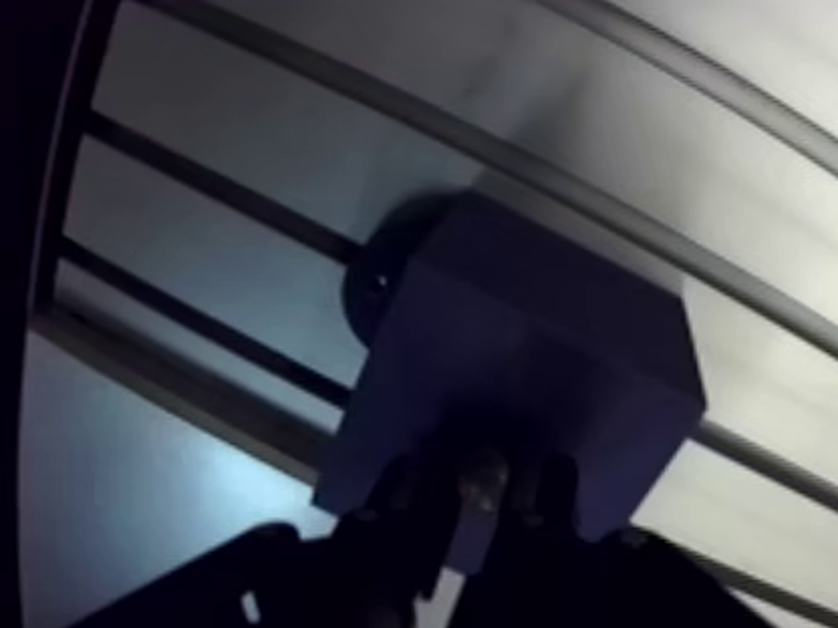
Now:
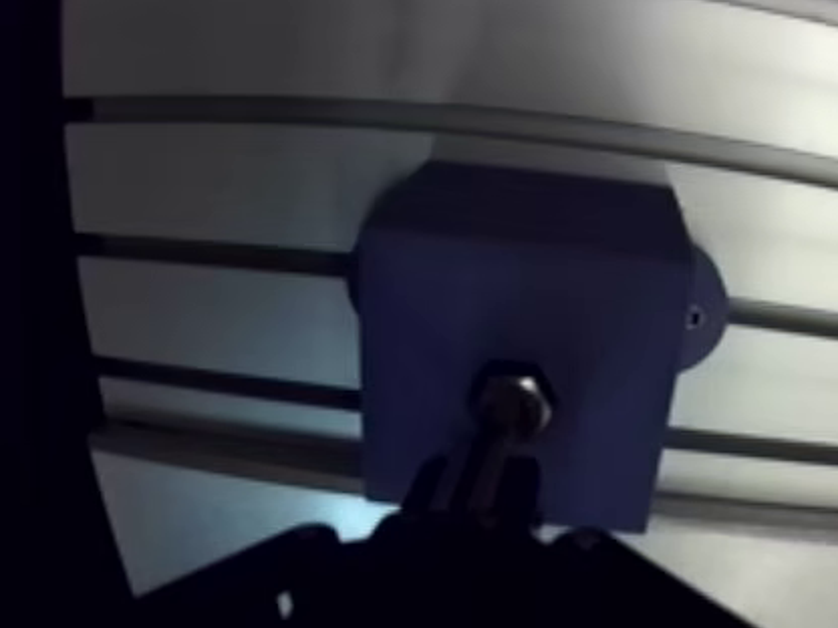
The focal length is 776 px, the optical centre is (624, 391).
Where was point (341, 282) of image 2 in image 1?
[342, 269]
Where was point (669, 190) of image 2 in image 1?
[680, 301]
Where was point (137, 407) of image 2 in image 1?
[88, 303]
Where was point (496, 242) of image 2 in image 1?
[532, 322]
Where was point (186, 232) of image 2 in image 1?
[204, 158]
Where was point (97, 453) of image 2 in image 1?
[33, 333]
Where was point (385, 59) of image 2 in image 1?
[468, 76]
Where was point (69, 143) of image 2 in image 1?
[119, 17]
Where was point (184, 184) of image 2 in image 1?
[221, 110]
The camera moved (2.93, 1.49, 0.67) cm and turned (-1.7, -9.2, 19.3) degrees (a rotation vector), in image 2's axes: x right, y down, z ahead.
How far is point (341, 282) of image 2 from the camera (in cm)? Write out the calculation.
Same point in image 1: (342, 269)
Lens distortion: too large to triangulate
Estimated depth ≈ 23.8 cm
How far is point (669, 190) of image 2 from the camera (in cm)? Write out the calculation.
Same point in image 1: (680, 301)
Lens distortion: small
Without the rotation = (680, 301) rotated by (1.7, 9.2, -19.3) degrees = (768, 241)
Parallax in x = 768 - 669 = 99 px
Pixels from centre = 768 - 624 = 144 px
Depth = (focal length × move right - pixels from centre × move ahead) / parallax = (776 × 2.93 - 144 × 0.67) / 99 = (2273.68 - 96.48) / 99 = 2177.2 / 99 = 22.0 cm
